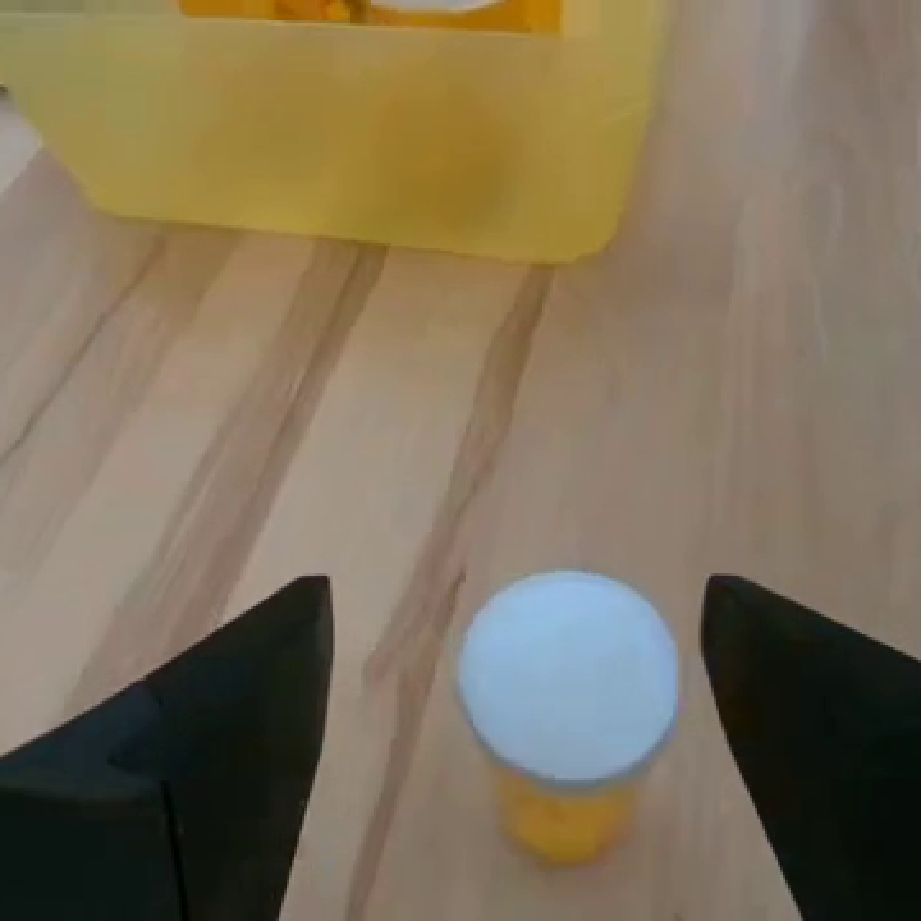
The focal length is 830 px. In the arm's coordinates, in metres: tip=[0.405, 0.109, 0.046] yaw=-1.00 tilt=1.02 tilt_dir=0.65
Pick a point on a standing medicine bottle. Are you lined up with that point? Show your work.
Standing medicine bottle: at (566, 697)
Spot straight below the gripper: (516, 605)
Offset right in the picture ≈ 0.006 m
Offset up in the picture ≈ -0.015 m
Picture right, in the arm's axes = (cos(yaw), sin(yaw)) = (cos(-1.00), sin(-1.00)) = (0.540, -0.841)
Picture up, in the arm's axes = (-sin(yaw), cos(yaw)) = (0.841, 0.540)
Move = offset right × picture right + offset up × picture up = 0.006 × (0.540, -0.841) + (-0.015) × (0.841, 0.540) = (-0.009, -0.013) m
New position = tip + move = (0.405, 0.109) + (-0.009, -0.013) = (0.396, 0.096) m
Length of the move = √((-0.009)² + (-0.013)²) = 0.016 m
Lined up (within 0.02 m)? 0.016 < 0.02, so yes
